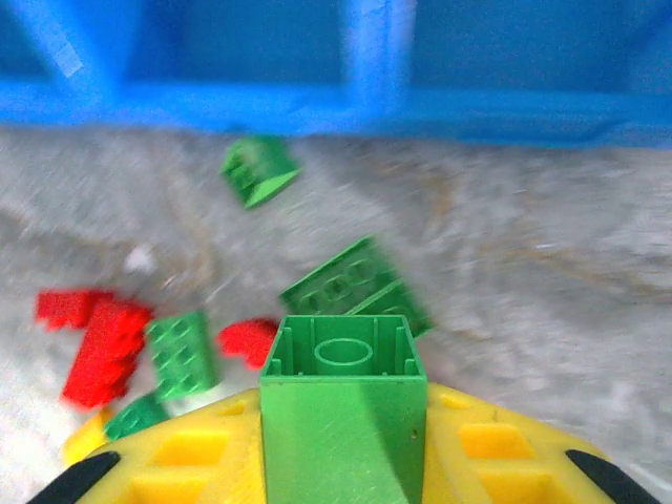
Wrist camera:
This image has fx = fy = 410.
Say which is more distant from the camera: the green brick @ column 342, row 410 or the green plate @ column 357, row 286.
(a) the green brick
(b) the green plate
b
What's the range from the camera to point column 565, row 356?
(a) 10.8 cm
(b) 2.4 cm
(c) 23.2 cm
(d) 5.1 cm
c
Quick one: depth of point column 314, row 170?
(a) 15.1 cm
(b) 26.1 cm
b
Ranking point column 355, row 90 and point column 117, row 279 by distance from the camera, which comes out farther?
(a) point column 117, row 279
(b) point column 355, row 90
a
How far do you reckon the green plate @ column 357, row 286 is from the green brick @ column 342, row 410?
(a) 8.1 cm
(b) 15.3 cm
b
What's the depth to point column 438, row 238?
(a) 24.7 cm
(b) 14.7 cm
(c) 41.5 cm
(d) 8.7 cm
a
depth from camera for point column 100, row 361
(a) 48.9 cm
(b) 23.8 cm
b
